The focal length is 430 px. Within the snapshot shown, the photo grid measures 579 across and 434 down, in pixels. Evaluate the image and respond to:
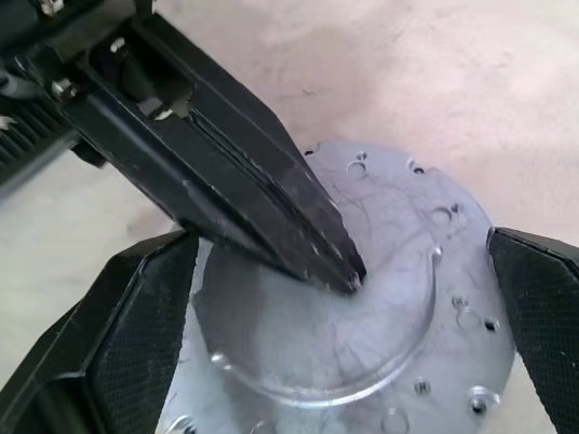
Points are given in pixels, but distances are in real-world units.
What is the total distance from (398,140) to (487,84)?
0.05 m

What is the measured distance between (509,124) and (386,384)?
0.12 metres

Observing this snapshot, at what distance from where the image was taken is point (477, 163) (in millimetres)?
155

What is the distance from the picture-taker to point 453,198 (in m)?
0.10

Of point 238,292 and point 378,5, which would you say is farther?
point 378,5

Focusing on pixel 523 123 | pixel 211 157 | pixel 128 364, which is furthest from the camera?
pixel 523 123

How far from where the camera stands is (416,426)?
0.09m

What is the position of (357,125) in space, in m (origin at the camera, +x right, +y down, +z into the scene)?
(0.028, -0.038, 0.175)

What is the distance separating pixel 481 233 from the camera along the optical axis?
0.10 meters

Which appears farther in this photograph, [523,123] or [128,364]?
[523,123]

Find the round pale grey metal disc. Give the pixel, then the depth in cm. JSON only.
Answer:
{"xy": [399, 321], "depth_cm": 9.2}

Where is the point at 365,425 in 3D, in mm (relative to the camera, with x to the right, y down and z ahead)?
(15, 42, 87)

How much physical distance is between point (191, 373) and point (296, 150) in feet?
0.18

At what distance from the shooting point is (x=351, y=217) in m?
0.10

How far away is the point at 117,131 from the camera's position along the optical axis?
0.09 m

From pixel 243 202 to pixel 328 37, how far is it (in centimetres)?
14.2

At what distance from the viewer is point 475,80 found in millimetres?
174

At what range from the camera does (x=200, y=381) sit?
0.304ft
